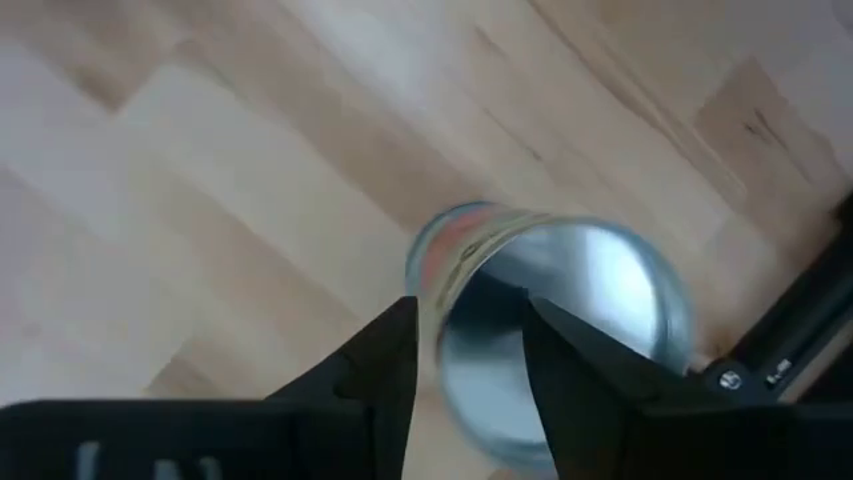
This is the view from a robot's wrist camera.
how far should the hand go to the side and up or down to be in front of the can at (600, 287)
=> 1.4 inches right, 0.1 inches up
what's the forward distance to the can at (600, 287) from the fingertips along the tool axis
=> ~0.4 inches
